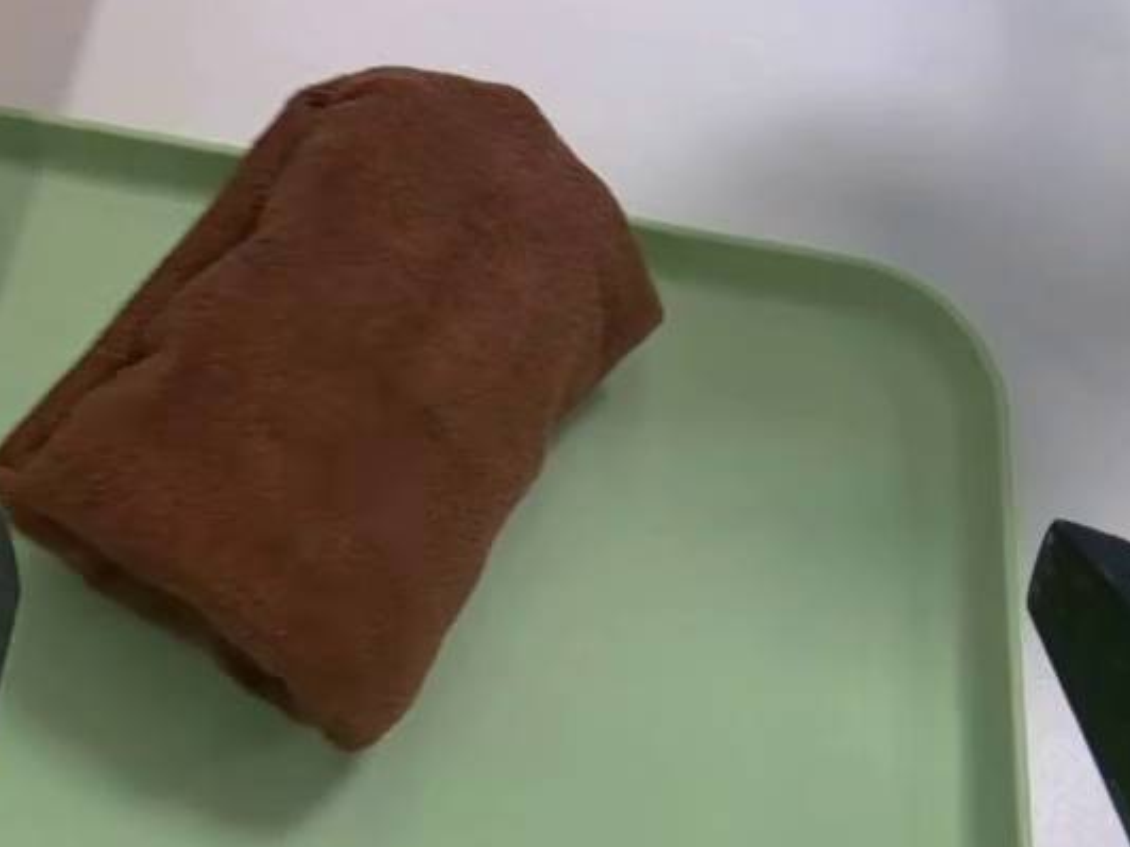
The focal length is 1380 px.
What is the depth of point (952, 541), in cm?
30.2
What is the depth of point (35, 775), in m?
0.260
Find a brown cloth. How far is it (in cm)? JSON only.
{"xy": [277, 456], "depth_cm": 22.9}
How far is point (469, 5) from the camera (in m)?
0.359
